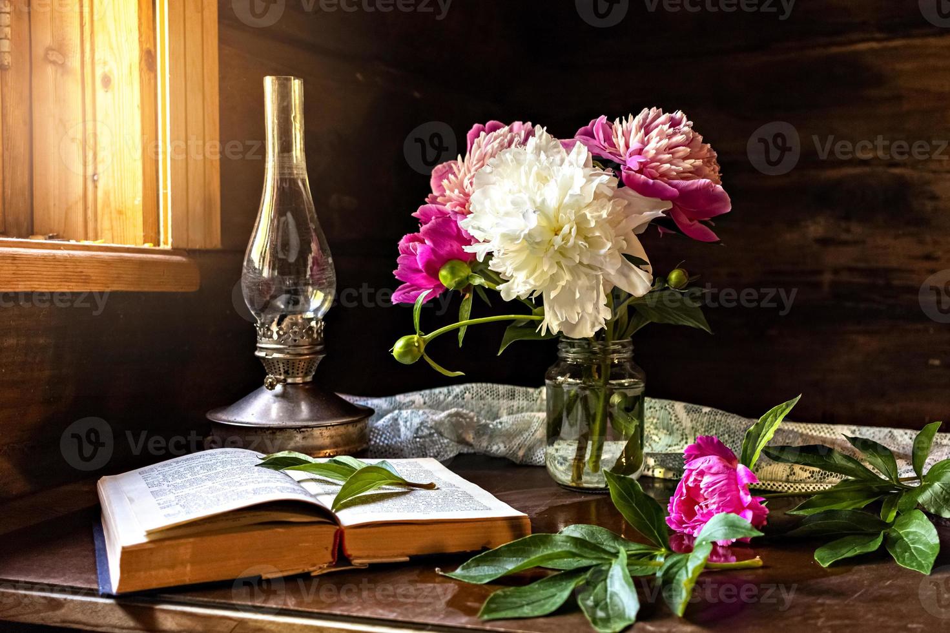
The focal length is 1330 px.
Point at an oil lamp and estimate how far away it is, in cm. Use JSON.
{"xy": [288, 304], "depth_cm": 128.6}
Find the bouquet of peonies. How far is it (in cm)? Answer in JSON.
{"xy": [562, 225], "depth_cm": 101.6}
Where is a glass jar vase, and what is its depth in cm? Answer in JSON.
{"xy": [594, 413], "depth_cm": 116.1}
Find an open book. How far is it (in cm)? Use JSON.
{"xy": [280, 521], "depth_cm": 96.6}
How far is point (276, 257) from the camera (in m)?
1.279
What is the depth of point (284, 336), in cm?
128.3
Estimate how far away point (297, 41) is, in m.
1.606
